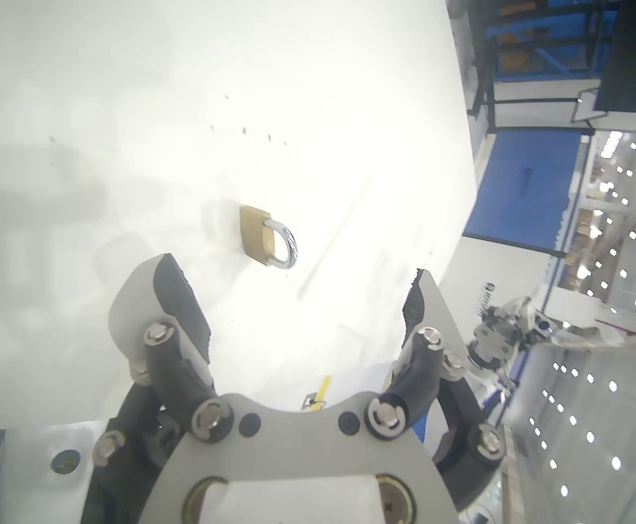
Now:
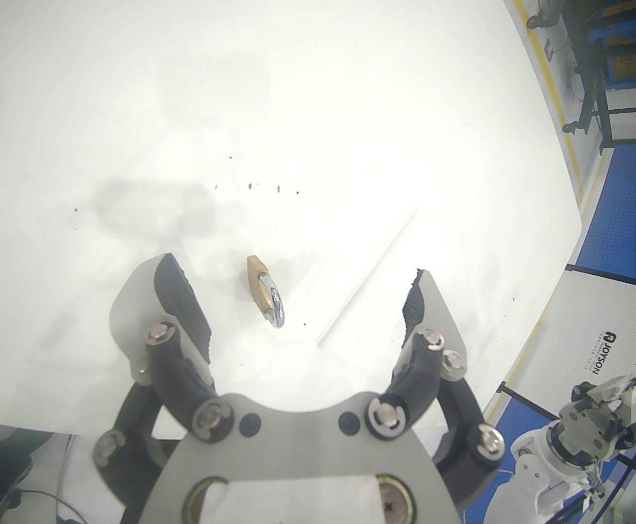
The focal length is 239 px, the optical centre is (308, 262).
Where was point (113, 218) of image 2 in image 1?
[97, 151]
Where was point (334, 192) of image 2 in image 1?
[314, 146]
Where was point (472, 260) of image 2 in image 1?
[407, 219]
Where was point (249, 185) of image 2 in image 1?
[243, 130]
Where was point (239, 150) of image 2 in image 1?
[233, 90]
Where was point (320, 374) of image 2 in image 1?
[299, 324]
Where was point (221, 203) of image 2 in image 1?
[215, 145]
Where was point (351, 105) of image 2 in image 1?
[329, 64]
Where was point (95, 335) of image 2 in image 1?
[74, 297]
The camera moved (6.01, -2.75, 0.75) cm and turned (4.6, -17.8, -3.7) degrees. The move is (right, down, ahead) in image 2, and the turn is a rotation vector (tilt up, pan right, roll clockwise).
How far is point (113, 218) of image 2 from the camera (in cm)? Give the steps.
Match in image 1: (97, 151)
Lens distortion: too large to triangulate
Depth by eye ≈ 15.3 cm
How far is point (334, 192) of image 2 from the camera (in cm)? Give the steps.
Match in image 1: (314, 146)
Lens distortion: small
Without the rotation = (314, 146) rotated by (-4.6, 17.8, 3.7) degrees = (397, 166)
Parallax in x = 397 − 334 = 63 px
Pixels from centre = 397 − 308 = 89 px
Depth = (focal length × move right − pixels from centre × move ahead) ÷ parallax = (239 × 6.01 − 89 × 0.75) ÷ 63 = (1436.39 − 66.75) ÷ 63 = 1369.64 ÷ 63 = 21.7 cm
